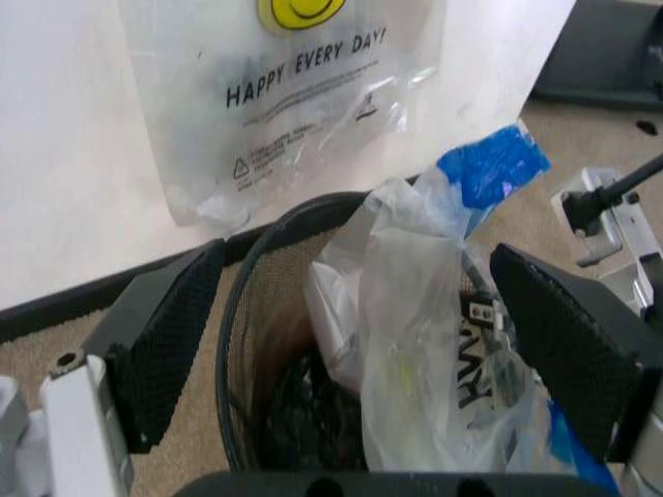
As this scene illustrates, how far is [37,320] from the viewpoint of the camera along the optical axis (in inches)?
19.46

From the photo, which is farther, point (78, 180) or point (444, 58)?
point (444, 58)

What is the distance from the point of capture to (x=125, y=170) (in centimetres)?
41.5

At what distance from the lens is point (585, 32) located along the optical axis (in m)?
1.018

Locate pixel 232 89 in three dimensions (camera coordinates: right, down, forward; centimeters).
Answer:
(-9.3, -11.4, 31.6)

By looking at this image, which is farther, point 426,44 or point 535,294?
point 426,44

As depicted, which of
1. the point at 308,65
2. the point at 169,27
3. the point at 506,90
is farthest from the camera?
the point at 506,90

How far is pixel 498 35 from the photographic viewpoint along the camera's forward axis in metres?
0.541

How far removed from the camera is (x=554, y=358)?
9.6cm

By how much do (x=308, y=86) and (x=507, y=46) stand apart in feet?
1.275

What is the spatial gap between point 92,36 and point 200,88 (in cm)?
11.9

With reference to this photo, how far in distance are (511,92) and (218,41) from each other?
1.900 ft

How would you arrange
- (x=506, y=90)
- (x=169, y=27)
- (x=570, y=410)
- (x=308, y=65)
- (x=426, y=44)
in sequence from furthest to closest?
(x=506, y=90)
(x=426, y=44)
(x=308, y=65)
(x=169, y=27)
(x=570, y=410)

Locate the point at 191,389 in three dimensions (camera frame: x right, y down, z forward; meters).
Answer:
(-0.209, 0.155, 0.498)

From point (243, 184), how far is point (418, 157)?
1.285ft

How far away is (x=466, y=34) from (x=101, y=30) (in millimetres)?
475

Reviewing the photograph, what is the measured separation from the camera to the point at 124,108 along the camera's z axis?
14.52 inches

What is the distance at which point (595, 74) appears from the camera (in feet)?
3.049

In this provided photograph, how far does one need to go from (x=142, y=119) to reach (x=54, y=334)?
1.048ft

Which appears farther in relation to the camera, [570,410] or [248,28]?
[248,28]

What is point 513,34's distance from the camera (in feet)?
1.817

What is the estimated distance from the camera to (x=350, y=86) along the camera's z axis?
0.419m

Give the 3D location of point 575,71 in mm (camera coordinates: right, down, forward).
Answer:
(673, -371, 926)
